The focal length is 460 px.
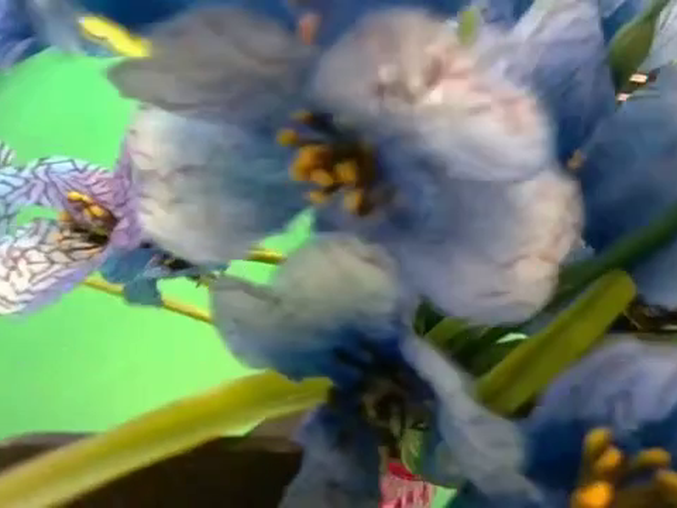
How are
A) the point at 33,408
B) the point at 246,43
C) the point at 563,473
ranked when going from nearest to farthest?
the point at 563,473 → the point at 246,43 → the point at 33,408

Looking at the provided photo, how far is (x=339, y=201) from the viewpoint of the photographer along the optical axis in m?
0.075

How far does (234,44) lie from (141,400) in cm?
27.9

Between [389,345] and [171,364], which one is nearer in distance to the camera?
[389,345]

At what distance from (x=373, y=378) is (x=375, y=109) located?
0.043m

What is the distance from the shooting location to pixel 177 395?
302mm

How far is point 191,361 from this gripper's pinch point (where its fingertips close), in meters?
0.246

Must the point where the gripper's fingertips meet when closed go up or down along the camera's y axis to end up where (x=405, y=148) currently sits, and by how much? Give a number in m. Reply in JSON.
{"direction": "up", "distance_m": 0.036}

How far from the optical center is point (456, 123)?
0.066 metres

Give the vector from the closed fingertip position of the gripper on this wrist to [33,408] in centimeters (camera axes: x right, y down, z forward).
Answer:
(-20.3, 7.3, 18.2)

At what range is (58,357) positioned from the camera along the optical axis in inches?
12.21

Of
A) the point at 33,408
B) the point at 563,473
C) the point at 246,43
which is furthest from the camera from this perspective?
the point at 33,408

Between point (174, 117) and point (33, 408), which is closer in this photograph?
point (174, 117)

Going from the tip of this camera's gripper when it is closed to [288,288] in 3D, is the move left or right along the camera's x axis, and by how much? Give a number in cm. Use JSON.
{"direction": "left", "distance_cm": 2.9}

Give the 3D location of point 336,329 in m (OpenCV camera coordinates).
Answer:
(0.000, 0.013, 0.081)

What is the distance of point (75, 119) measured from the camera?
45.6 centimetres

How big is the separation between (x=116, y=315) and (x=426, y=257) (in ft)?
1.028

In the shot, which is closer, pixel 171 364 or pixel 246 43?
pixel 246 43

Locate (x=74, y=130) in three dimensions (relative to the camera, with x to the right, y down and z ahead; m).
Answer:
(-0.244, -0.114, 0.446)

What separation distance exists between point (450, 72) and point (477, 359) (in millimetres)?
49

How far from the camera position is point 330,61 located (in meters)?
0.069

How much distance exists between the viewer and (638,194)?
73 mm

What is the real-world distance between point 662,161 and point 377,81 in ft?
0.162

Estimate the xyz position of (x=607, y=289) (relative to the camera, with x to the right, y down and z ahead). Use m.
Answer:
(0.044, 0.006, 0.071)

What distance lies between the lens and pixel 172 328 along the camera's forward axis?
1.087 ft

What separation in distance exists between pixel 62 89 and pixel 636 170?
1.777 feet

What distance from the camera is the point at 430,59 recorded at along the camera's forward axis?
0.067 meters
